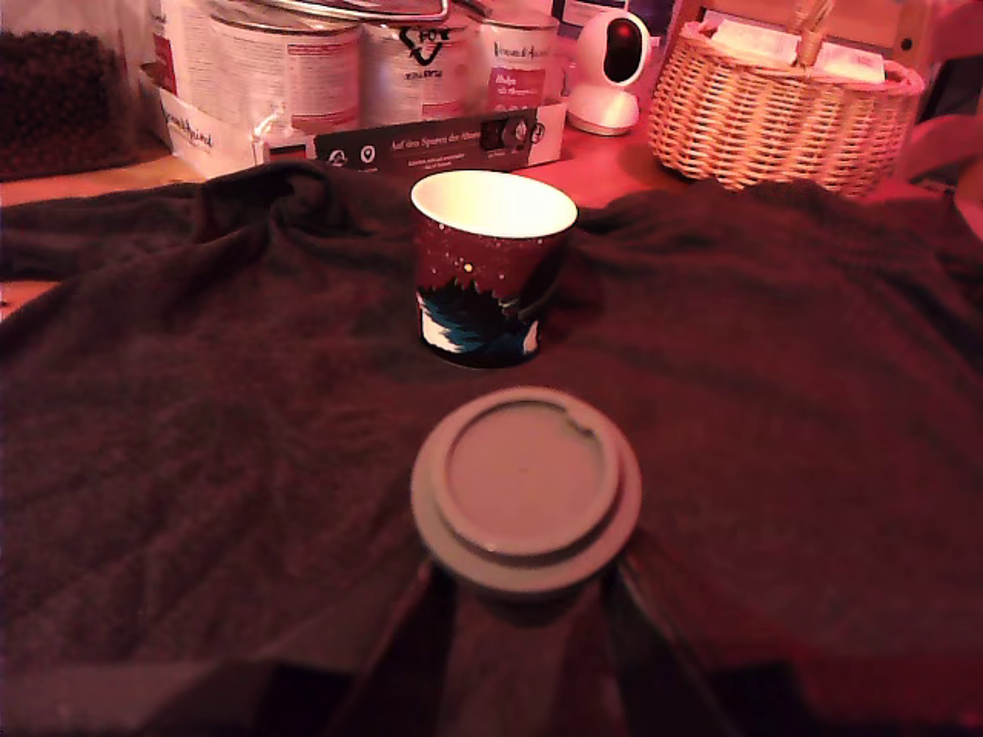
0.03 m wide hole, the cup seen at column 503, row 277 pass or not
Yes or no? no
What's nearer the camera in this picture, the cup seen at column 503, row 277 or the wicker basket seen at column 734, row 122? cup
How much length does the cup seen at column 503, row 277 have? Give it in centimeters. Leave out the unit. 10.5
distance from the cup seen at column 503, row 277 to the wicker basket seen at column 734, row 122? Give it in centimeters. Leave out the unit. 37.5
